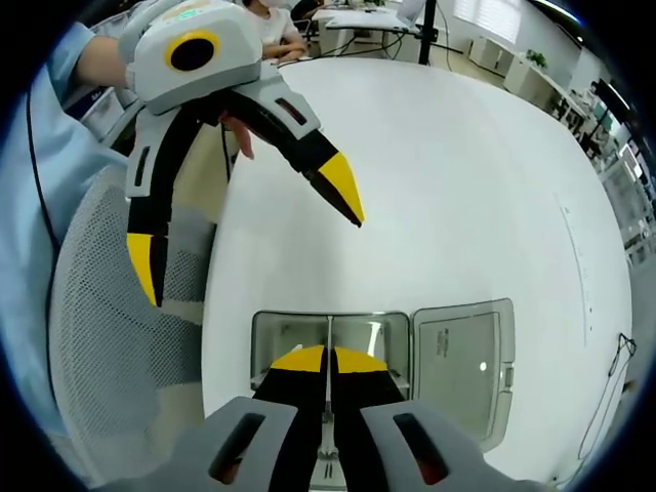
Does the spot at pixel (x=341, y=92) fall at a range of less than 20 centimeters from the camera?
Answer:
No
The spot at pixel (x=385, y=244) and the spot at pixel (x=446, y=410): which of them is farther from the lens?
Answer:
The spot at pixel (x=385, y=244)
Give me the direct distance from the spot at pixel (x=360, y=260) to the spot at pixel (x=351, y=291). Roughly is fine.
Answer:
3 centimeters
